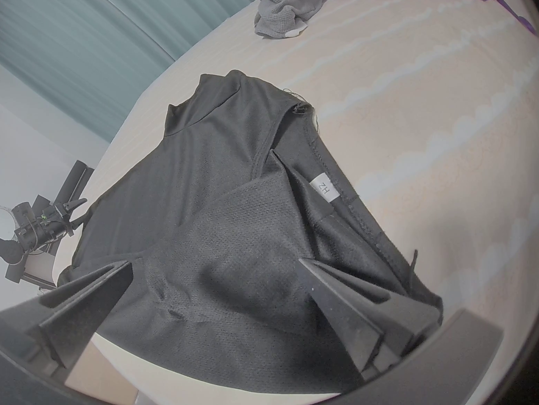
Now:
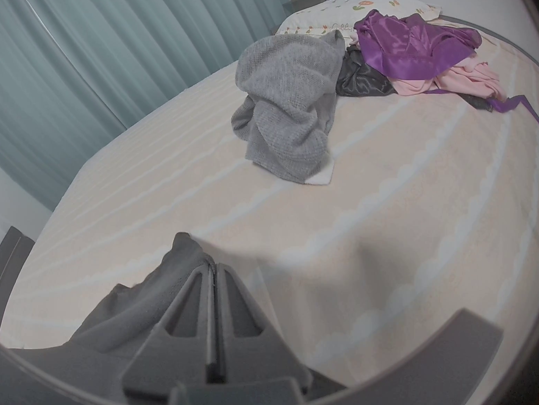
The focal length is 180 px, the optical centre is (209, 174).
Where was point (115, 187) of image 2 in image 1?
[172, 87]
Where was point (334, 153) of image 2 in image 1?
[309, 22]
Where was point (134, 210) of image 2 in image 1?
[187, 87]
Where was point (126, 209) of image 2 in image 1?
[181, 90]
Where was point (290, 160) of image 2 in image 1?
[273, 22]
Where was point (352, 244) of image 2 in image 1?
[302, 50]
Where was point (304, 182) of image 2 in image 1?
[284, 36]
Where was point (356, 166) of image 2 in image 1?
[318, 24]
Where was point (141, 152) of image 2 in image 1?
[192, 63]
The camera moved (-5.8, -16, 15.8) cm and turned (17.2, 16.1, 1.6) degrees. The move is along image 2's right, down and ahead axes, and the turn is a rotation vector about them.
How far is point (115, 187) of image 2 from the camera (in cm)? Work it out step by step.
Same point in image 1: (172, 87)
Lens distortion: too large to triangulate
Depth by eye ≈ 46.3 cm
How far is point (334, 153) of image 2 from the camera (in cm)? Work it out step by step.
Same point in image 1: (309, 22)
Lens distortion: too large to triangulate
Depth by eye ≈ 18.4 cm
